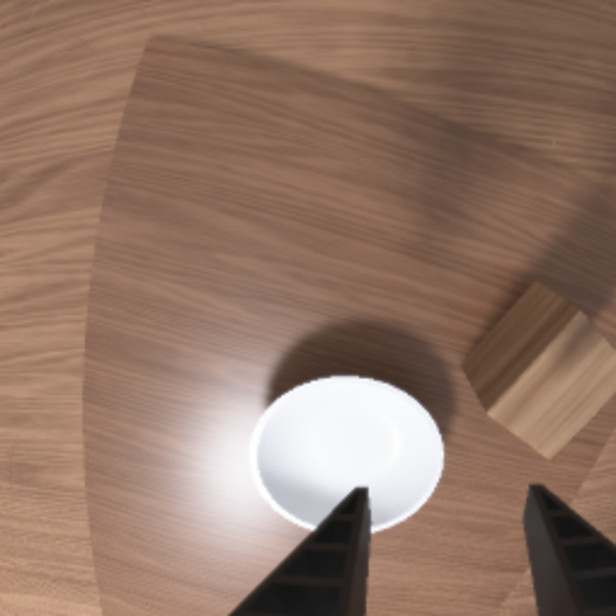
1. What is the depth value of the bowl @ (345, 449)? [metres] Number only.
0.229
2. Taking 0.1 meters as the threshold, is the block @ (544, 369) beyond it from the camera? (yes/no)
Yes.
3. Note to self: check how much farther the point at (81, 272) is from the camera than the point at (459, 69). [metres] Number only.
0.040
4. Which lies at the greater depth: the point at (554, 209) or the point at (134, 432)?
point at (134, 432)
5. Is the point at (66, 304) more in the foreground than the point at (600, 49)? (yes/no)
No.
6. Tell me the distance from the camera to the point at (561, 462). [metres] Number only.
0.228
7. How far apart are the bowl @ (345, 449) and the block @ (544, 369) in real space, point to point? [metres] Number only.
0.109
